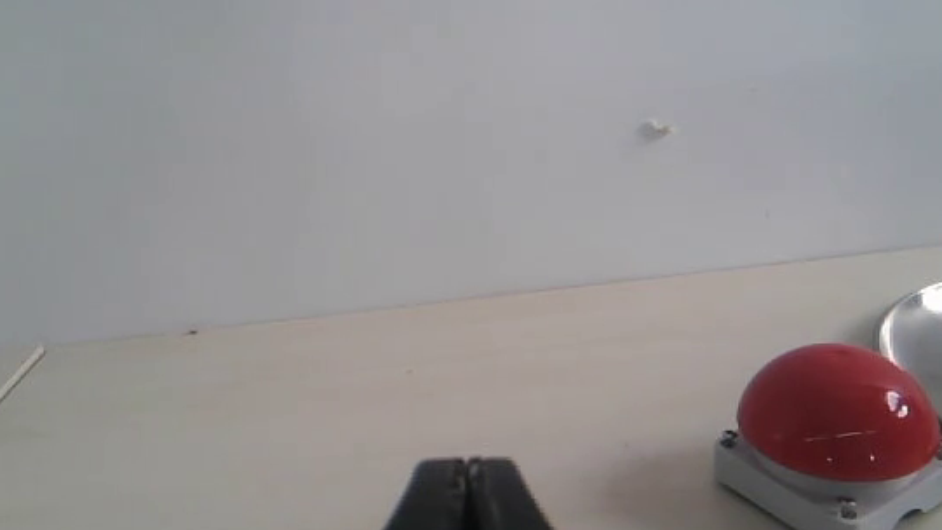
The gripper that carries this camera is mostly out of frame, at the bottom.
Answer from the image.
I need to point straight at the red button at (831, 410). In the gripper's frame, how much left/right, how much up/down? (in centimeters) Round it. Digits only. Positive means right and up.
17, -12
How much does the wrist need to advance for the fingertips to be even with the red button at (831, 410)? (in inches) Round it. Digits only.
10
